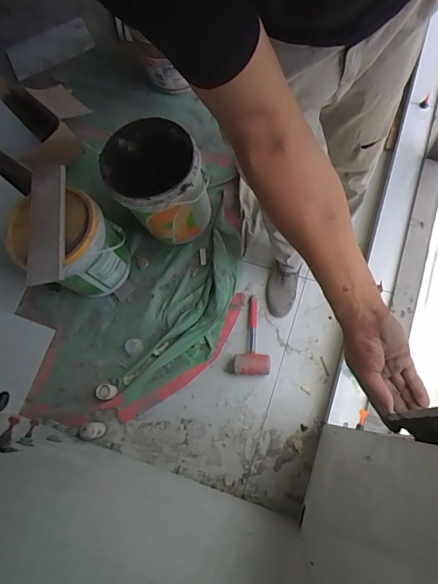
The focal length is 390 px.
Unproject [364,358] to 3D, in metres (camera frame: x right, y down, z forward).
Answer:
(0.198, 0.091, 0.514)

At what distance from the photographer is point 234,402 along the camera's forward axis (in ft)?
4.505

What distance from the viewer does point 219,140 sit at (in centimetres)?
176.5

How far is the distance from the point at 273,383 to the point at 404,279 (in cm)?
58.2

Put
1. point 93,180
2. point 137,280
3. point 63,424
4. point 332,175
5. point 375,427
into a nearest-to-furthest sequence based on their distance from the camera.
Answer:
point 332,175 → point 375,427 → point 63,424 → point 137,280 → point 93,180

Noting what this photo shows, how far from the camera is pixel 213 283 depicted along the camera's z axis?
149.7 cm

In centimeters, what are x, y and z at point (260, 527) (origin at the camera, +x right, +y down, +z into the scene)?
(13.4, 75.3, 123.4)

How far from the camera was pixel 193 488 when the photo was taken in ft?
4.329

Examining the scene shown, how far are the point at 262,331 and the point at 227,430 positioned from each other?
371mm

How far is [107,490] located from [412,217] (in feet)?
4.565

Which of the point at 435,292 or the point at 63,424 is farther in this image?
the point at 63,424

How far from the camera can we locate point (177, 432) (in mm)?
1372

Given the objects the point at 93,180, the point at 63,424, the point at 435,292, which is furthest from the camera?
the point at 93,180

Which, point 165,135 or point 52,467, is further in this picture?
point 165,135

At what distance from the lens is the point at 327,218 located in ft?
1.563

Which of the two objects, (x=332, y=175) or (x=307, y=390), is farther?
(x=307, y=390)

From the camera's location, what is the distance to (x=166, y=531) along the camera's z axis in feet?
4.204

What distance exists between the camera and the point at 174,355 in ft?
4.710

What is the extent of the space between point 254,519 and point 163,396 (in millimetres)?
507

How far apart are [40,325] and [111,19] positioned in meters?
1.746

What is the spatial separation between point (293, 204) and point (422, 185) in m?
1.175

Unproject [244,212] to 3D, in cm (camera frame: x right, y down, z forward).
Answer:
(10.8, -31.9, 157.2)

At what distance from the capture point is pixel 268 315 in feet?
4.762
